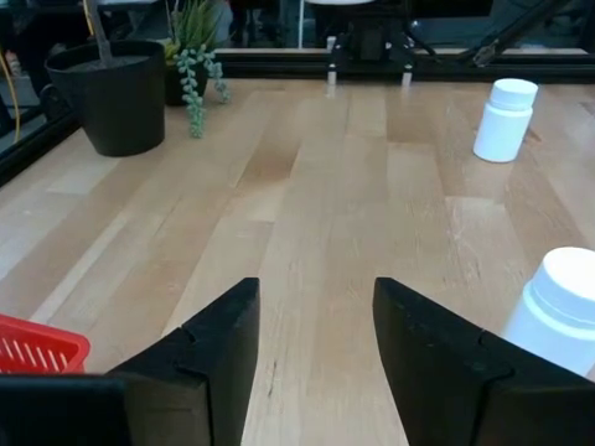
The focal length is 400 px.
### Camera view: the dark pot seen at (112, 94) left or right of the gripper?
Left.

### How far forward, along the gripper's axis, is the bottle seen at (508, 105) from the tips of the jaws? A rough figure will do. Say it as you would aloud.
Twenty-seven centimetres.

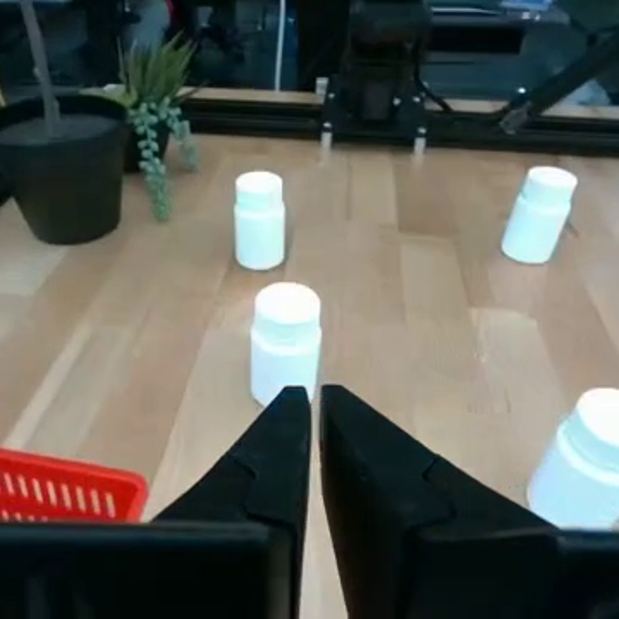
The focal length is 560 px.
### Camera view: the bottle seen at (594, 471) left or right of the gripper?
Right.

### How far forward, along the gripper's axis, is the dark pot seen at (62, 172) from the tips of the jaws? A rough figure will do. Say it as you would aloud.
Thirty-four centimetres.

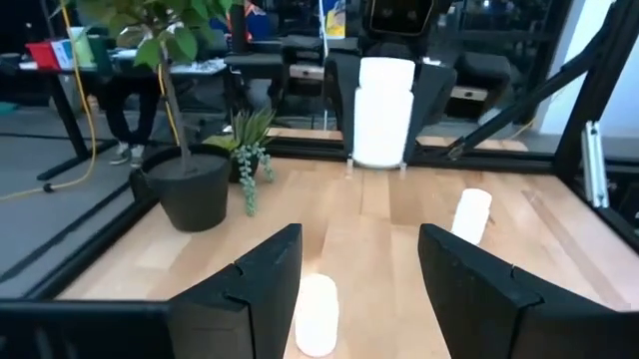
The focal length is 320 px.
### Camera view: the dark pot seen at (192, 193) left or right of the gripper?
Left.

### How far forward, along the gripper's axis, is the dark pot seen at (192, 193) from the tips of the jaws? A rough figure will do. Say it as you would aloud.
Twenty-nine centimetres.

